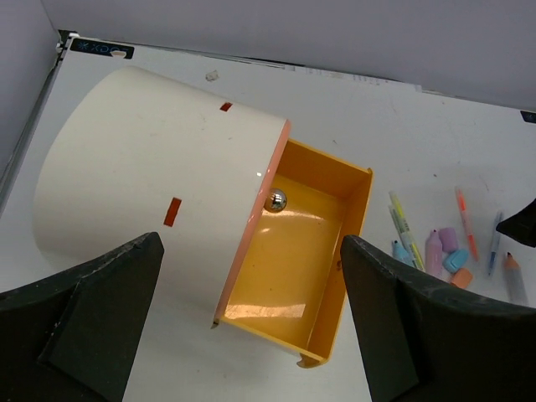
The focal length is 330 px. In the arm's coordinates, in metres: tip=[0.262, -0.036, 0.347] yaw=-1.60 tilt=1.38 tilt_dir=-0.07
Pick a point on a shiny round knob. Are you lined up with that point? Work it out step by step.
Shiny round knob: pixel (276, 201)
Where the gripper would land if it went straight down: (221, 301)
Error right in the picture ≈ 0.042 m
Error up in the picture ≈ 0.087 m
Picture right, in the arm's axes = (cos(yaw), sin(yaw)) = (cos(-1.60), sin(-1.60)) = (-0.029, -1.000)
Picture up, in the arm's axes = (-sin(yaw), cos(yaw)) = (1.000, -0.029)
Move = error right × picture right + error up × picture up = 0.042 × (-0.029, -1.000) + 0.087 × (1.000, -0.029) = (0.086, -0.045) m
Target = tip + move = (0.262, -0.036) + (0.086, -0.045) = (0.348, -0.081) m
Length of the move = √(0.086² + (-0.045)²) = 0.097 m
Lined up (within 0.02 m)? 0.097 ≥ 0.02, so no
